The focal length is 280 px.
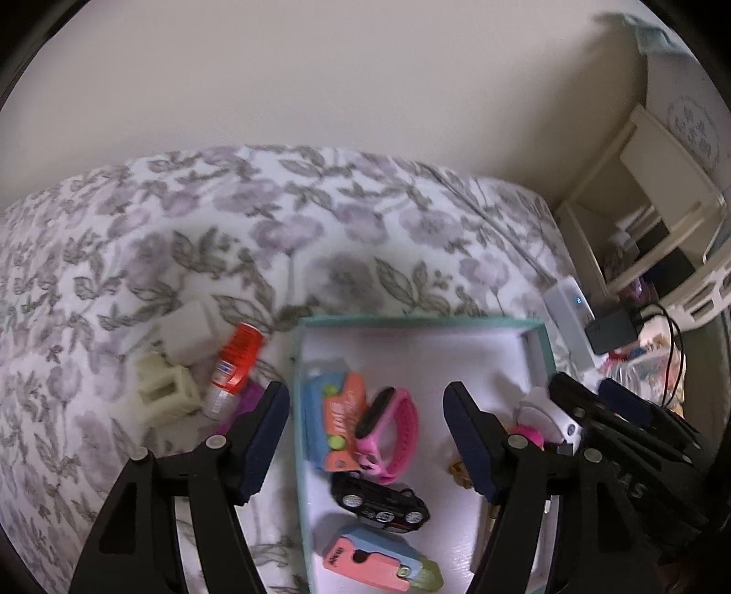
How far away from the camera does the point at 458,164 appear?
375mm

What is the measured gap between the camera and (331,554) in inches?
5.39

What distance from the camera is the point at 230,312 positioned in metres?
0.219

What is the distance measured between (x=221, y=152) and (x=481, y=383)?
417mm

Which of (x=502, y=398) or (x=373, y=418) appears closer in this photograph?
(x=373, y=418)

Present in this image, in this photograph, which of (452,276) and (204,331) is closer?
(204,331)

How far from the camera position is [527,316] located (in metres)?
0.276

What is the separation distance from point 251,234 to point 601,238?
1.985 feet

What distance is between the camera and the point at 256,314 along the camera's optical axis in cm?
22.2

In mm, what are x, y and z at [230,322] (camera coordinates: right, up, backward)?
(-111, -7, -216)

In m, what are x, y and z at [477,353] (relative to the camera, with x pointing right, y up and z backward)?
(0.104, -0.037, -0.242)

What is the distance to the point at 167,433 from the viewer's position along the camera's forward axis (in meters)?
0.167

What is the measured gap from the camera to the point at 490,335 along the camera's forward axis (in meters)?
0.251

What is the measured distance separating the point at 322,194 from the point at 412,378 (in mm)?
215

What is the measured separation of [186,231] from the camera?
0.242 meters

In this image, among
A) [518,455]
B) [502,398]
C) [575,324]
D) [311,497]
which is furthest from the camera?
[575,324]

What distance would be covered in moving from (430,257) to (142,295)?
29.1cm

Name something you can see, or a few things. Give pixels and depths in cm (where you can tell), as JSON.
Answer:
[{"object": "pink watch", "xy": [388, 433]}, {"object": "cream hair clip", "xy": [165, 390], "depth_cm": 16.5}, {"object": "pink-and-blue utility knife", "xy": [374, 560]}, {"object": "blue-and-orange toy", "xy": [336, 422], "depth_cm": 17.9}, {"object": "white block", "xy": [188, 331], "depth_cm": 18.1}, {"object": "floral bedspread", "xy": [283, 237], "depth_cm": 25.8}]
